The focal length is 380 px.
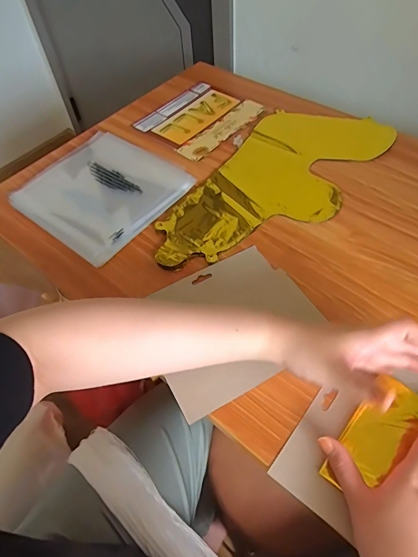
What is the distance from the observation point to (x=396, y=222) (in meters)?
0.51

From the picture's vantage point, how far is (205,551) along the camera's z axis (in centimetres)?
49.8

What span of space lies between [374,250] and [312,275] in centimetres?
8.9

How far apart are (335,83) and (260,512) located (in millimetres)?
1040

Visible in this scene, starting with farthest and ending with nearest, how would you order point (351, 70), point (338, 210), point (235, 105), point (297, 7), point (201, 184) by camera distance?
point (351, 70), point (297, 7), point (235, 105), point (201, 184), point (338, 210)

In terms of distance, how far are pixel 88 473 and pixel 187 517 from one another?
0.16 metres

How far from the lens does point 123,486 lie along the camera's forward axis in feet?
1.72

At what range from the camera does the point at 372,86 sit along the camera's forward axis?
1.04 meters

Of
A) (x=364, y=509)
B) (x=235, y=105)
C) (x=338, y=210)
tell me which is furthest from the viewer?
(x=235, y=105)

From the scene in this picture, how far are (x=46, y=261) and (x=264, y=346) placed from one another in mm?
338

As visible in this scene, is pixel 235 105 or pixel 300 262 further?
pixel 235 105

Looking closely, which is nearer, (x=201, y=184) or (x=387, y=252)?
(x=387, y=252)

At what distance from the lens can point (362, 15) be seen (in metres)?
0.94

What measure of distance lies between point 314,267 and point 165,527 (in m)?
0.39

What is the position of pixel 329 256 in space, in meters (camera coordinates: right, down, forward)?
(0.157, -0.029, 0.499)

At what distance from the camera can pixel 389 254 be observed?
0.48 metres

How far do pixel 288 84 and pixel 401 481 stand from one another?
1023 mm

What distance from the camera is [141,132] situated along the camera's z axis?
67.9 centimetres

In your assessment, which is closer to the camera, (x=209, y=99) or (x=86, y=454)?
(x=86, y=454)

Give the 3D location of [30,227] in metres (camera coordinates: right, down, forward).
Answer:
(-0.259, -0.075, 0.553)

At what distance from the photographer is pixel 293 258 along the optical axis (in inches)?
19.65

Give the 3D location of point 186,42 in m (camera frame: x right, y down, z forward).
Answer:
(-0.062, -0.654, 1.054)

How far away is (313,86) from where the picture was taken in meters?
1.05
